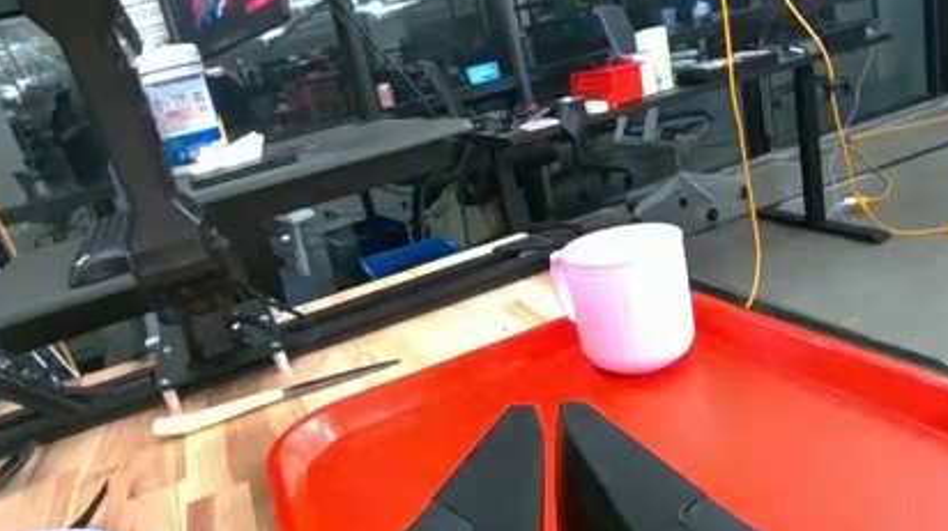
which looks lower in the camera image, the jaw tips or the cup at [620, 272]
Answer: The jaw tips are lower in the camera image.
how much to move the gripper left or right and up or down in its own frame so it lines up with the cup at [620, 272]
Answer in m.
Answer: To center the cup at [620, 272] on the tool axis, the gripper moves 0.088 metres to the right and 0.100 metres down.
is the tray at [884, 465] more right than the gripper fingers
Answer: yes
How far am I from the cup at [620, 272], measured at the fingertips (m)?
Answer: 0.406 metres, roughly.
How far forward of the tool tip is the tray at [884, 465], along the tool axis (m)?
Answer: 0.235 metres or so.
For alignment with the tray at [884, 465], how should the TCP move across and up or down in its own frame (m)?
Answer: The gripper should go 0.202 metres to the right and 0.156 metres down.
